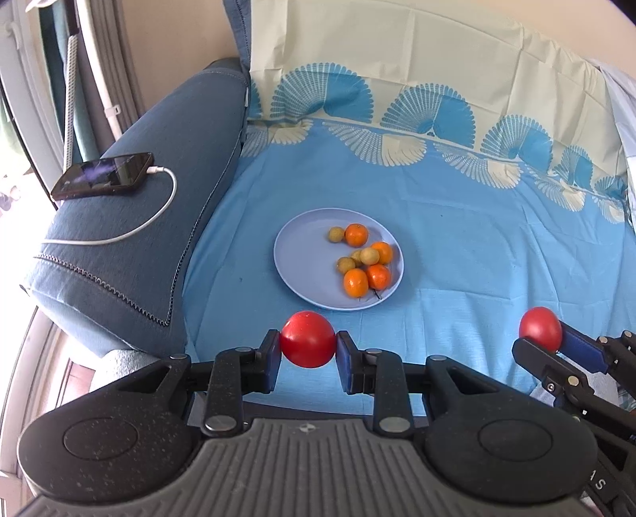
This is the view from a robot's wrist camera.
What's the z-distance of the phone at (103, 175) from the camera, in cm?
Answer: approx. 30.3 cm
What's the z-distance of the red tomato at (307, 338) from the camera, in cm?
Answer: approx. 13.3 cm
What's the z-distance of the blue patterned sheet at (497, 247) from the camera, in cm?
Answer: approx. 48.4 cm
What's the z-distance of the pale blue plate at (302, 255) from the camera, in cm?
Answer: approx. 44.3 cm
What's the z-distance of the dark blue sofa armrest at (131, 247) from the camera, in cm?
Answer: approx. 28.4 cm
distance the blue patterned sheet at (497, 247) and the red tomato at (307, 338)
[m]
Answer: approx. 0.507 m
